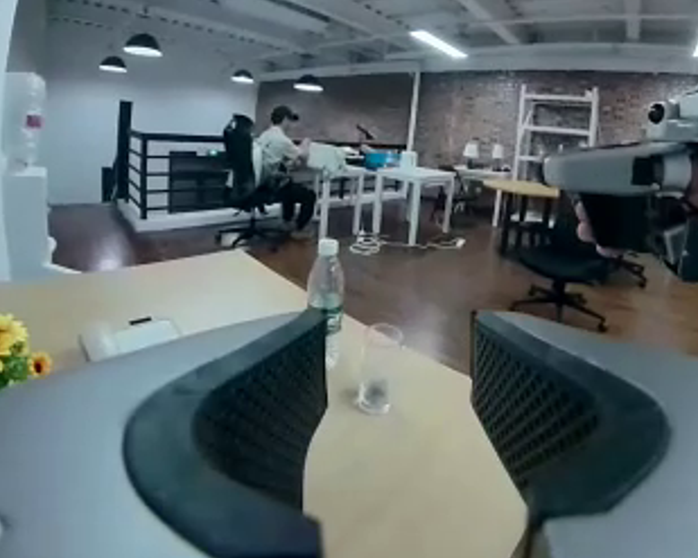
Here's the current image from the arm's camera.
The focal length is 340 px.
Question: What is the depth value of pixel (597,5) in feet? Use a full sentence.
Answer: The camera depth at pixel (597,5) is 7.8 feet.

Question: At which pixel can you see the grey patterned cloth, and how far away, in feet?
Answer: I can't find the grey patterned cloth in this picture.

